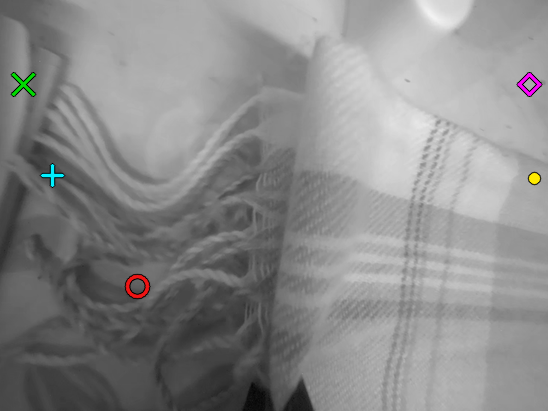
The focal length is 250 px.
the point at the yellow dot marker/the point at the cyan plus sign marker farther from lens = The point at the yellow dot marker
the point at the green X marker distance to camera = 8.4 cm
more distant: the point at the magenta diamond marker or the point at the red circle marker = The point at the magenta diamond marker
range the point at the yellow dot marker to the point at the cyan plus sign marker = 24.4 cm
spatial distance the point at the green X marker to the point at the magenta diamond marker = 28.3 cm
